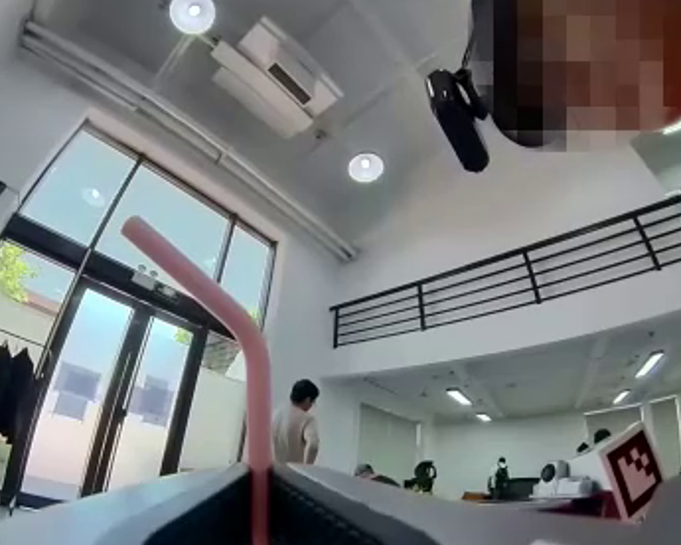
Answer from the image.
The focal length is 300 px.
point 291,299 z-depth: 15.4 ft
distance camera to point 54,259: 7.1 ft
far object point 526,293 vs point 500,216: Point 500,216
point 188,222 depth from viewpoint: 12.8 ft
